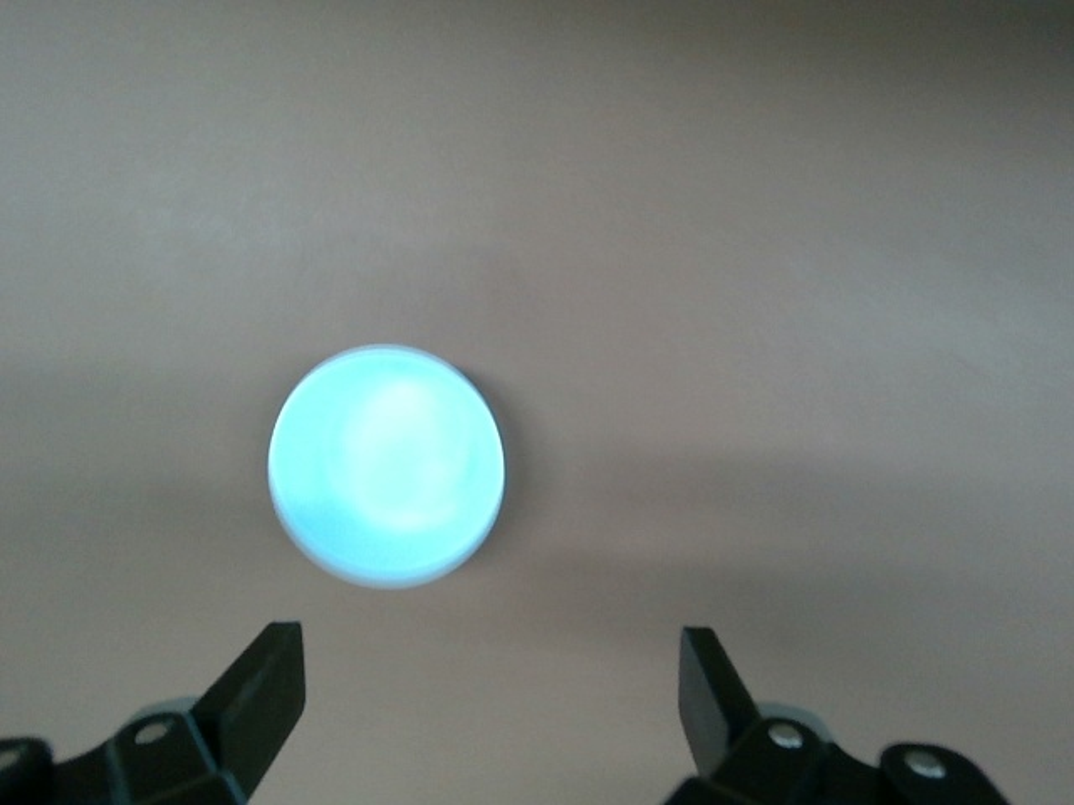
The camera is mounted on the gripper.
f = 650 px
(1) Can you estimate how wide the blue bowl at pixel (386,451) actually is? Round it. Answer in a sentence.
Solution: The real-world width of the blue bowl at pixel (386,451) is close to 5 in.
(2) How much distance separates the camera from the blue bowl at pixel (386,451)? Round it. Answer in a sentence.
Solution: In camera coordinates, the blue bowl at pixel (386,451) has a depth of 15 in.
